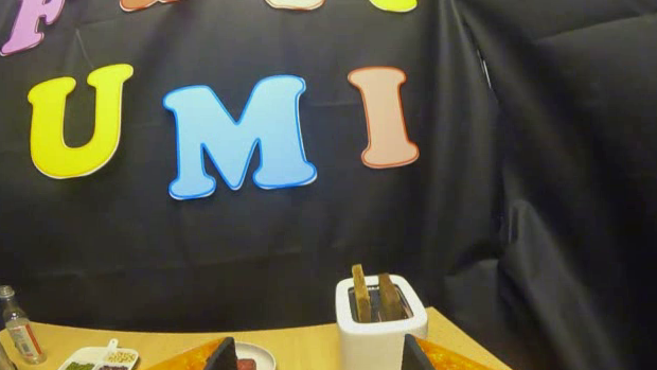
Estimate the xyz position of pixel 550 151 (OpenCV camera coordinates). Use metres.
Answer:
(0.543, -0.100, 0.702)

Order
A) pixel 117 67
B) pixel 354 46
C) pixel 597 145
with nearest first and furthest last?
1. pixel 597 145
2. pixel 117 67
3. pixel 354 46

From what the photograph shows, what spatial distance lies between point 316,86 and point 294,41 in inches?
6.58

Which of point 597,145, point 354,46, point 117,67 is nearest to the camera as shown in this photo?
point 597,145

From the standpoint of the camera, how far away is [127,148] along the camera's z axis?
0.744 metres

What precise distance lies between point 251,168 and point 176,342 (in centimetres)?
50.2

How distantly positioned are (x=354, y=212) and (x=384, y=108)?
33.1cm

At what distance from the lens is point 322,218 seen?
33.89 inches

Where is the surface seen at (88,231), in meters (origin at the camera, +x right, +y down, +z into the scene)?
(-0.612, 0.128, 0.703)

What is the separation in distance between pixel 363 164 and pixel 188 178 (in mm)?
451

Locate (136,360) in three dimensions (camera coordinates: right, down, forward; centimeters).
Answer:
(-37.6, 38.6, 50.0)

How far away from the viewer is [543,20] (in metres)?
0.634

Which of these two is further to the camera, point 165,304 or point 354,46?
point 354,46

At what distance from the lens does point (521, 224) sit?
79.3 centimetres

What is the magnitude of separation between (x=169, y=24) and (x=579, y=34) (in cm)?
105.3

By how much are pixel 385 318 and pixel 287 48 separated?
795mm

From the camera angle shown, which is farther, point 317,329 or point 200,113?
point 200,113

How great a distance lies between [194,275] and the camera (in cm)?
77.8

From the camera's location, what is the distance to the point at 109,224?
2.370ft

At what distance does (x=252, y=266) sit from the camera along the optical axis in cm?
81.5

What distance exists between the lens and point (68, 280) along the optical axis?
0.676 m

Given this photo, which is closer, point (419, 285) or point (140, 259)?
point (140, 259)

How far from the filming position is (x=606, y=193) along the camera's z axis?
1.785 feet
